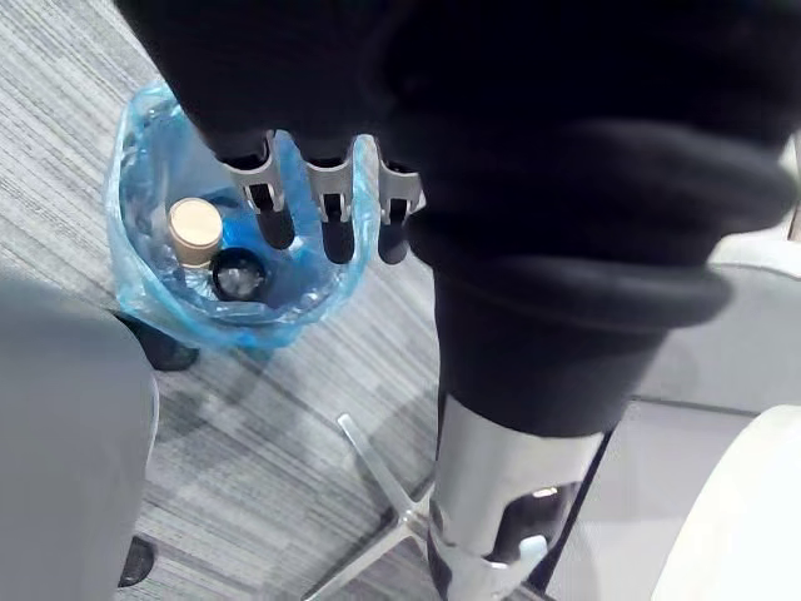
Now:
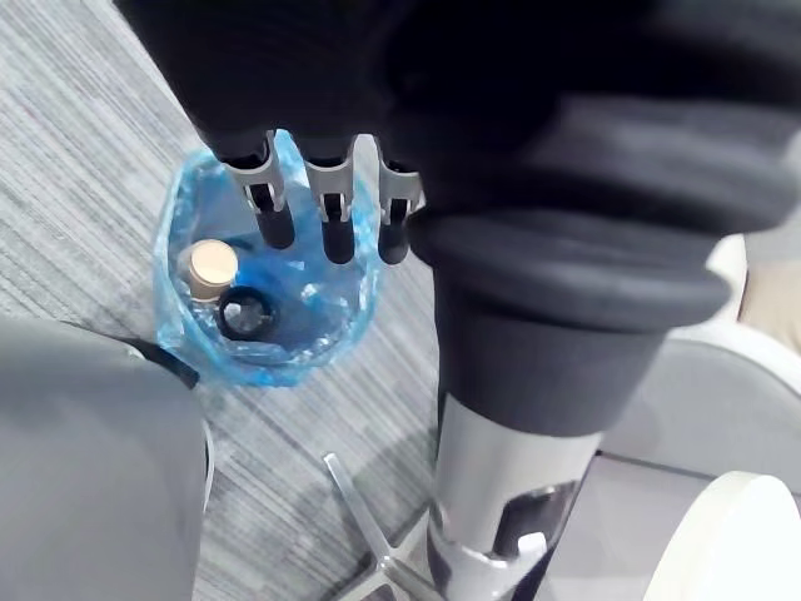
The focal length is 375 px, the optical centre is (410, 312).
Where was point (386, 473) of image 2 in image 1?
[403, 430]
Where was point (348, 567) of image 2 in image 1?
[371, 522]
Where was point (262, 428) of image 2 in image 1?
[271, 393]
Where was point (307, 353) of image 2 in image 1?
[295, 310]
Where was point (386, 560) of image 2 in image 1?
[408, 514]
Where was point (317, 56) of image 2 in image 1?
on the gripper
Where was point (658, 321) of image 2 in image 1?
on the gripper
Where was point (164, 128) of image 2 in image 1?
[131, 81]
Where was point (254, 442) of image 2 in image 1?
[265, 407]
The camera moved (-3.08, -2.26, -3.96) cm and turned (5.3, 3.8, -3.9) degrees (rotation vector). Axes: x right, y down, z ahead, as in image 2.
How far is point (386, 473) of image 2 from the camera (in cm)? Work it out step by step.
In image 1: (403, 430)
Lens distortion: small
With the camera's turn undone = (403, 430) rotated by (-5.3, -3.8, 3.9) degrees = (368, 468)
Disparity in x = 368 - 386 = -18 px
Pixels from centre = 368 - 410 = -42 px
Depth = (focal length * move right - pixels from centre * move ahead) / disparity = (375 * (-3.08) - (-42) * (-3.96)) / (-18) = (-1155 - 166.32) / (-18) = -1321.32 / (-18) = 73.4 cm
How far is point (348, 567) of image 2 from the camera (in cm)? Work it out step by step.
In image 1: (371, 522)
Lens distortion: small
With the camera's turn undone = (371, 522) rotated by (-5.3, -3.8, 3.9) degrees = (326, 569)
Disparity in x = 326 - 348 = -22 px
Pixels from centre = 326 - 410 = -84 px
Depth = (focal length * move right - pixels from centre * move ahead) / disparity = (375 * (-3.08) - (-84) * (-3.96)) / (-22) = (-1155 - 332.64) / (-22) = -1487.64 / (-22) = 67.6 cm
